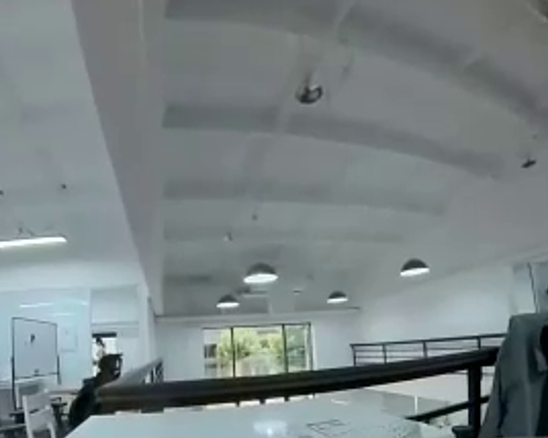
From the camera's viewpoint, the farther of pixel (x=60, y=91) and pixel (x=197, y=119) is pixel (x=197, y=119).
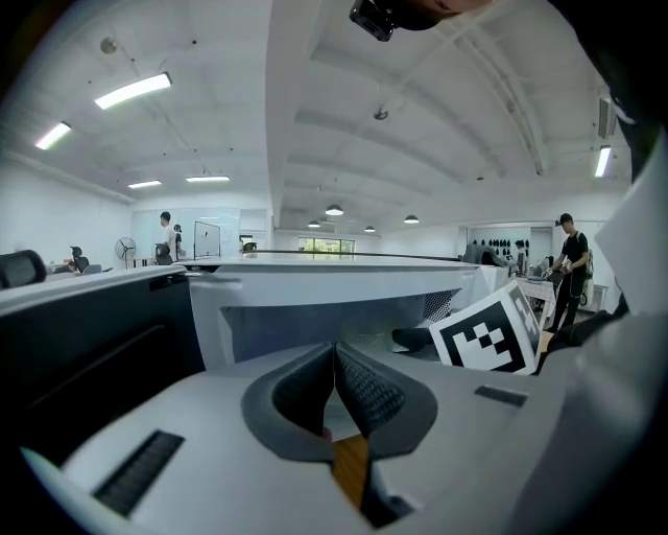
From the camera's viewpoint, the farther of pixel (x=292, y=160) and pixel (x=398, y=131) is pixel (x=292, y=160).
